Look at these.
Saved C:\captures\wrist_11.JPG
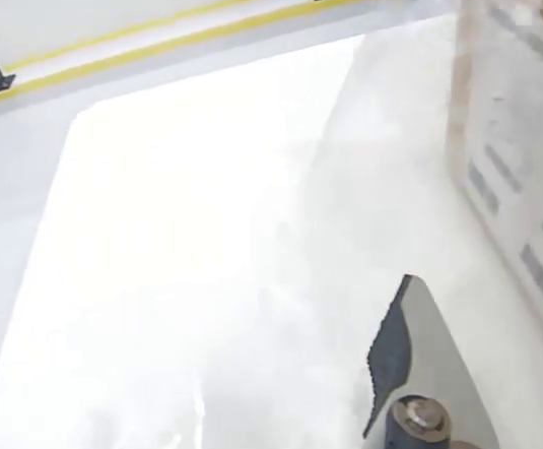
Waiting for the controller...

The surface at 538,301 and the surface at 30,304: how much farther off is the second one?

4.8 centimetres

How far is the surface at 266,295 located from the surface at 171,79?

169.4 centimetres

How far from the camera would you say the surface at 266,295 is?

23.9 centimetres

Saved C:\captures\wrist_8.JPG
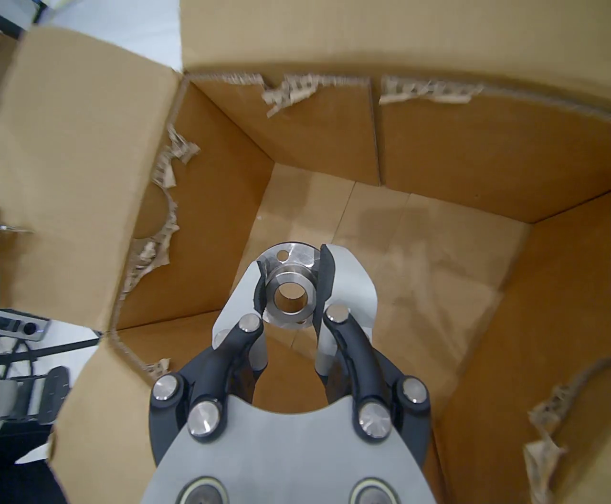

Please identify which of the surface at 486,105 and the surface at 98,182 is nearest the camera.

the surface at 486,105

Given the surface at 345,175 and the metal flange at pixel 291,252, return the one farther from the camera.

the surface at 345,175

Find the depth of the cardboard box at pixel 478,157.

14.5 centimetres

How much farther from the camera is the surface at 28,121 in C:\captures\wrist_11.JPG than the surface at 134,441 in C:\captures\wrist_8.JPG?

158.2 centimetres

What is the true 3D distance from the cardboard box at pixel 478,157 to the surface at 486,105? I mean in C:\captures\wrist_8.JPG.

5.1 centimetres

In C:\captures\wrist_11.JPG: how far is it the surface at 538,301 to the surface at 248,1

217.6 centimetres

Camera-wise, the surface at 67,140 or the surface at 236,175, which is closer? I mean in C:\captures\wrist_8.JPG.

the surface at 67,140

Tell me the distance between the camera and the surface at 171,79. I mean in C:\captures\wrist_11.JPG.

179.2 centimetres

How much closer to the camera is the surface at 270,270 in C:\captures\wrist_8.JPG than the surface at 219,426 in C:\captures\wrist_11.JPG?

7.0 centimetres

